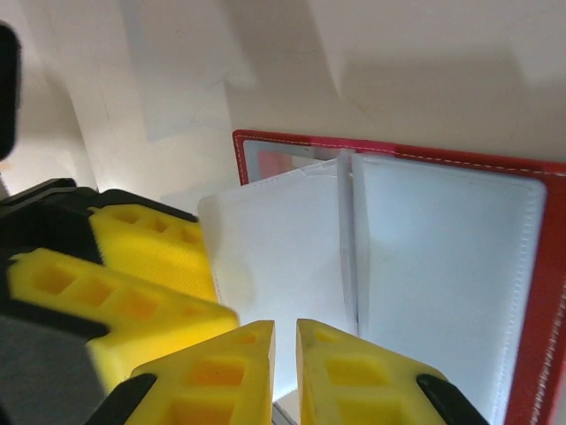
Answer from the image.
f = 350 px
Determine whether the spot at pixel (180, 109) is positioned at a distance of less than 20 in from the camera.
Yep.
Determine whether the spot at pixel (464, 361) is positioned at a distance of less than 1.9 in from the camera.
Nope.
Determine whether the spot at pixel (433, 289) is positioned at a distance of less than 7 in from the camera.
Yep.
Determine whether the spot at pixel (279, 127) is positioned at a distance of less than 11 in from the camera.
Yep.
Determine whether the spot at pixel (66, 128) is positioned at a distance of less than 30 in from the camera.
Yep.
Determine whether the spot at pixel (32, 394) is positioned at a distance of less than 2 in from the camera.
Nope.
